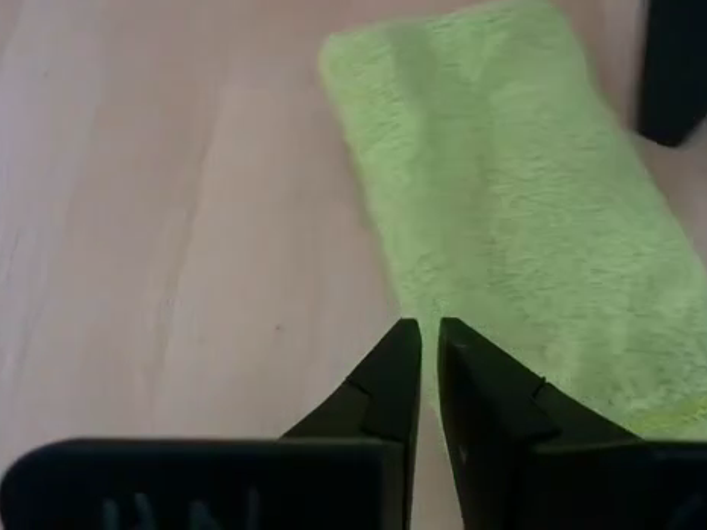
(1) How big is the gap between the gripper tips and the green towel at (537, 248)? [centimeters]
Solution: roughly 5.2 centimeters
